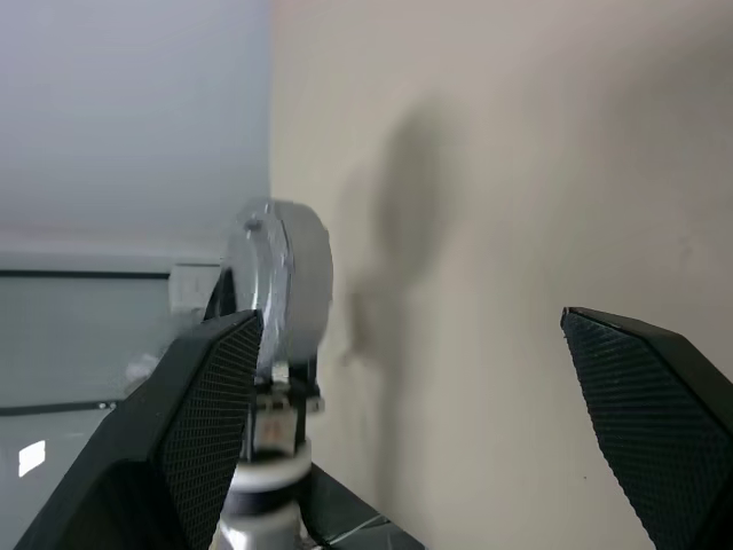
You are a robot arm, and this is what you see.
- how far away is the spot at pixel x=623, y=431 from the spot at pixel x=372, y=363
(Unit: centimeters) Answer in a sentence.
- The segment joining the spot at pixel x=372, y=363 and the spot at pixel x=623, y=431 has a length of 26.6cm.
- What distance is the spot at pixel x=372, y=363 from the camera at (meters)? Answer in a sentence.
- Seen from the camera, the spot at pixel x=372, y=363 lies at a depth of 0.339m.
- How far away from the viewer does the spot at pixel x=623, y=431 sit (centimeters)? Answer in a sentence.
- The distance between the lens and the spot at pixel x=623, y=431 is 7.9cm.
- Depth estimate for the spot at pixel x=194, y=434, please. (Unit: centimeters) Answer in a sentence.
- The spot at pixel x=194, y=434 appears at a camera distance of 6.5cm.
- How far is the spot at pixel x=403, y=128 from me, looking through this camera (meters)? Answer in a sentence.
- Along the camera's viewing axis, the spot at pixel x=403, y=128 is 0.292m out.
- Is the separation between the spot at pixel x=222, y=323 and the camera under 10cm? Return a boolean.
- True
